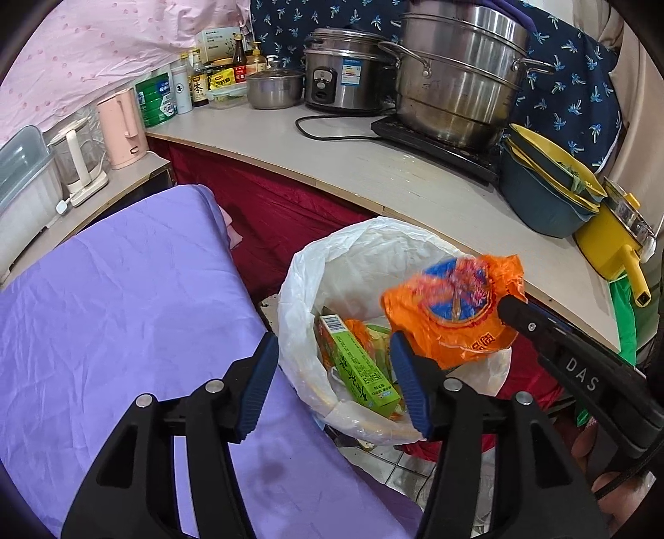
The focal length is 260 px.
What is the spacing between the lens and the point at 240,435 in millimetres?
62

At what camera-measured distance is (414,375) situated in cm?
8.3

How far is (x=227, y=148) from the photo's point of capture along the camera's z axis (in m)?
0.449

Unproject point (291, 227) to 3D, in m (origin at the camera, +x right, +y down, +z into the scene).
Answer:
(-0.103, -0.103, 0.623)

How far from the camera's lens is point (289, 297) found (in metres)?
0.235

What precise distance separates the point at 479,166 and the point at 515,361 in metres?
0.439

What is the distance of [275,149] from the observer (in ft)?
1.446

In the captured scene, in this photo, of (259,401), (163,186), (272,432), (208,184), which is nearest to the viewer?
(259,401)

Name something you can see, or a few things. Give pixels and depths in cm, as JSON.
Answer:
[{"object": "purple cloth", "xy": [116, 299], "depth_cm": 24.5}, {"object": "white-lined bin", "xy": [299, 265], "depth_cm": 25.4}, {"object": "green box", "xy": [356, 365], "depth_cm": 26.3}]

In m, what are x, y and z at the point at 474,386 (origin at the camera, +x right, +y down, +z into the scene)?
(0.145, 0.121, 0.213)

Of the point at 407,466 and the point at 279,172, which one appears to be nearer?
the point at 279,172

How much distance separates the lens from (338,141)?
18.99 inches

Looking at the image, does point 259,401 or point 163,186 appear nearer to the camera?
point 259,401

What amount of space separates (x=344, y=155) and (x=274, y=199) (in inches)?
8.34

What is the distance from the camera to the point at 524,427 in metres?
0.048

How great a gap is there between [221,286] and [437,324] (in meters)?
0.236

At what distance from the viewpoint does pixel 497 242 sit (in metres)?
0.315

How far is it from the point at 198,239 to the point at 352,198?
0.229 metres
